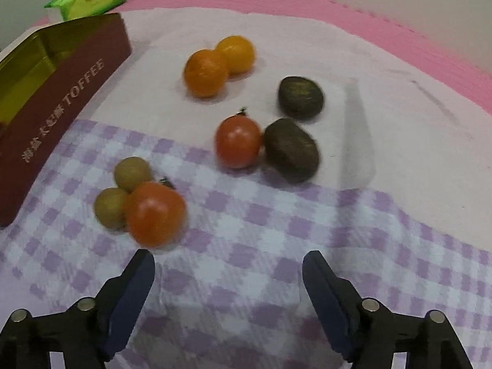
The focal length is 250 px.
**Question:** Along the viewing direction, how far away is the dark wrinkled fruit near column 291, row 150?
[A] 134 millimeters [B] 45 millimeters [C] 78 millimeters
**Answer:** [A]

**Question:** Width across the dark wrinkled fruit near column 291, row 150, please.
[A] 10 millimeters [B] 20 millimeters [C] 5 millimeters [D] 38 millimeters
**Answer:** [D]

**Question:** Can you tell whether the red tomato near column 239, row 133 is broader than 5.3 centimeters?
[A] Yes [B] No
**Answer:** [B]

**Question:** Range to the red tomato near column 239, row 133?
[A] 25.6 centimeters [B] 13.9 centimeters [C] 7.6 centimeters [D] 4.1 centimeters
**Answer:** [B]

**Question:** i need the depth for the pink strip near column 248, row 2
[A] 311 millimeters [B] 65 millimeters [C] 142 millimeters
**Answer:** [A]

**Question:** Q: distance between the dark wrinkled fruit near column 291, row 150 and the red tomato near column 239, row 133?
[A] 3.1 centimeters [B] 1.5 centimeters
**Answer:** [A]

